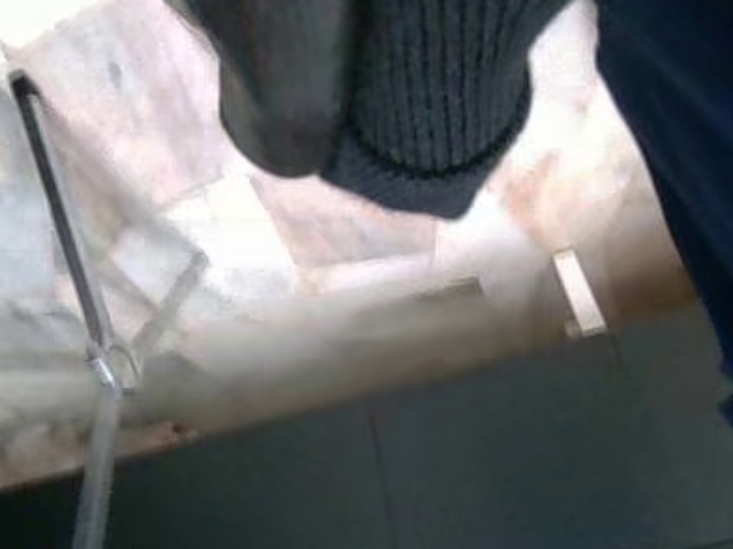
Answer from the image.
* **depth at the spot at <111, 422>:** 79.9 centimetres
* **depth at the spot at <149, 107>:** 91.6 centimetres
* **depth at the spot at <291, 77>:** 7.6 centimetres
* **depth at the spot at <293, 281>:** 124.7 centimetres
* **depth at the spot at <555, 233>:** 125.5 centimetres
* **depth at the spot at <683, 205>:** 73.9 centimetres
